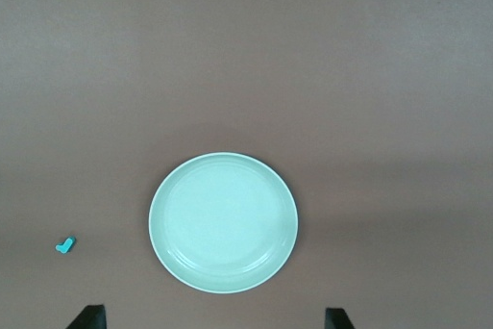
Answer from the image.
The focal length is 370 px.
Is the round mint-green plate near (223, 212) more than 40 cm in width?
no

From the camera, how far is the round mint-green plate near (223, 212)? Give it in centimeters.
Close to 51.0 cm.

